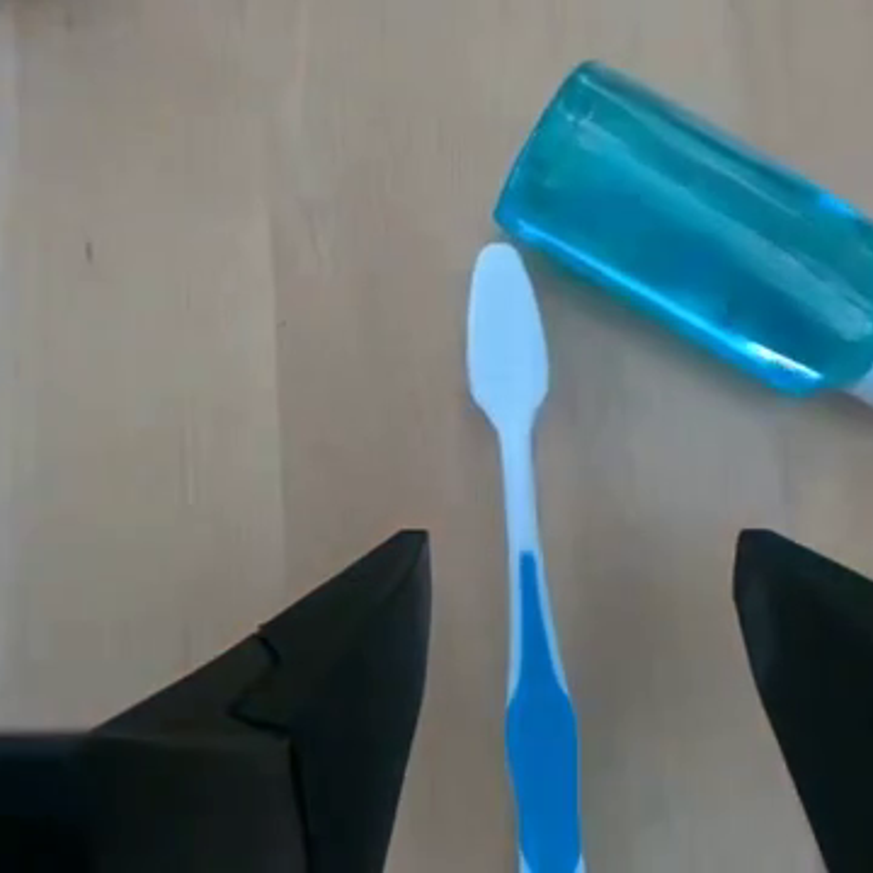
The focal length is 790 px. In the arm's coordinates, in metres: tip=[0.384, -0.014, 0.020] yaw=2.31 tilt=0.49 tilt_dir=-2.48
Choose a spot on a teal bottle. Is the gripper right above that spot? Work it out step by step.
Teal bottle: at (731, 255)
Spot straight below the gripper: (571, 555)
Gap right in the image ≈ 0.025 m
Gap up in the image ≈ 0.050 m
Image right, in the arm's axes = (cos(yaw), sin(yaw)) = (cos(2.31), sin(2.31)) = (-0.674, 0.739)
Image up, in the arm's axes = (-sin(yaw), cos(yaw)) = (-0.739, -0.674)
Move = gap right × image right + gap up × image up = 0.025 × (-0.674, 0.739) + 0.050 × (-0.739, -0.674) = (-0.054, -0.015) m
Goal = tip + move = (0.384, -0.014) + (-0.054, -0.015) = (0.330, -0.029) m
Length of the move = √((-0.054)² + (-0.015)²) = 0.056 m
Lined up (within 0.02 m)? 0.056 ≥ 0.02, so no
